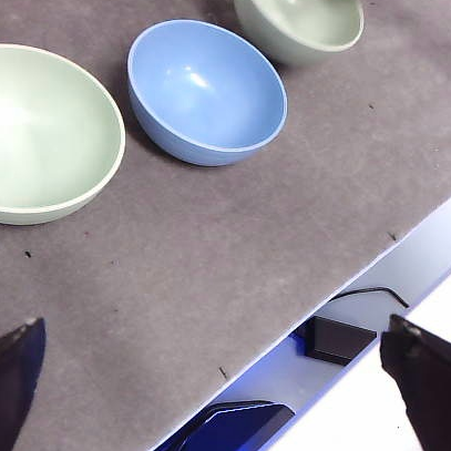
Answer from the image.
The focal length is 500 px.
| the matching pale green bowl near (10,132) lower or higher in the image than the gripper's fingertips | higher |
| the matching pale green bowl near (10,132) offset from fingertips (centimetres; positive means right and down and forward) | -15.6, -0.8, 27.8 |
